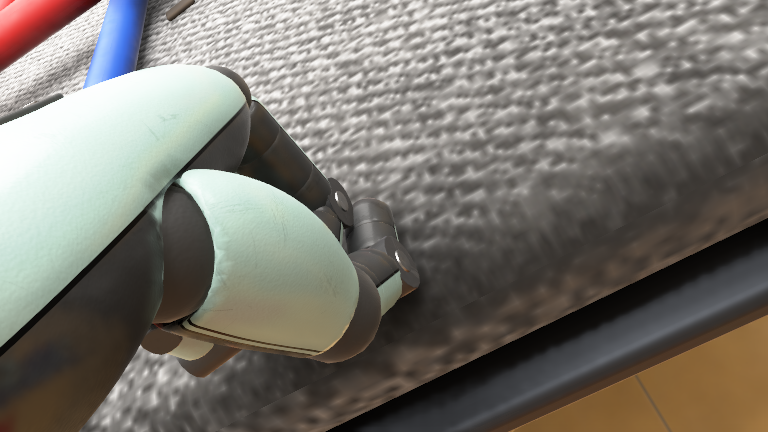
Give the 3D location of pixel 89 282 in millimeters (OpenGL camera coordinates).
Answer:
(-34, -8, -66)

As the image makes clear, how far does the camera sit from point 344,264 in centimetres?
11.2

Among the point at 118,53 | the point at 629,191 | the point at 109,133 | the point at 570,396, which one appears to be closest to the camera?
the point at 109,133

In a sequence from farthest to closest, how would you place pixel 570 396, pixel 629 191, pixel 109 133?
1. pixel 570 396
2. pixel 629 191
3. pixel 109 133

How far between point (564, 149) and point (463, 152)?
3.3 cm

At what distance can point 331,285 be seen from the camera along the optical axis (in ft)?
0.350

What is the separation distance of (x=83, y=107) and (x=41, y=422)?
0.157 feet

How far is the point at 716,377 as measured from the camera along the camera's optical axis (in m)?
0.761

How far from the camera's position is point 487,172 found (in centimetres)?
17.7

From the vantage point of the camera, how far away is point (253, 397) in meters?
0.178

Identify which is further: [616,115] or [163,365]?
[163,365]

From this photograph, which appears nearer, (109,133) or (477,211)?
(109,133)

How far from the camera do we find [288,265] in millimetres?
96

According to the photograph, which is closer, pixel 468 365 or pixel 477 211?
pixel 477 211

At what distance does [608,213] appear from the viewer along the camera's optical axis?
156mm

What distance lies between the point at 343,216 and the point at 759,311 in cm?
12.7

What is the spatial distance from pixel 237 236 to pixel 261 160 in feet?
0.188

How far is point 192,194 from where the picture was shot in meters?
0.089

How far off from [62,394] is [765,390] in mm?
870

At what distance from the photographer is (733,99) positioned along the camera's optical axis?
5.97 inches

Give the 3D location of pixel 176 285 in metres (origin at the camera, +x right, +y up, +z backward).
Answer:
(-0.031, -0.010, -0.085)

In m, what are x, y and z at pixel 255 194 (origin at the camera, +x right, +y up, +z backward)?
(-0.022, 0.004, -0.095)

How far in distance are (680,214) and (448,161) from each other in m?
0.070
